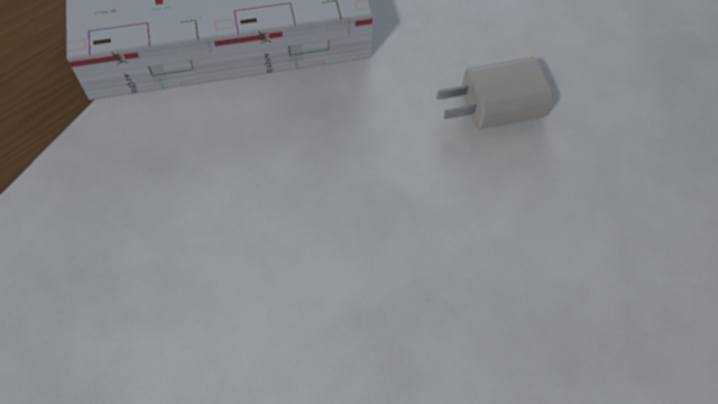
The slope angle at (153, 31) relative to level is 0 degrees.
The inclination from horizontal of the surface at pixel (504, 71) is 1 degree.
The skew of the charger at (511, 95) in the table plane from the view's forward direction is 74 degrees.
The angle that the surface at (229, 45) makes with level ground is 90 degrees.
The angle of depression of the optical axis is 62 degrees.
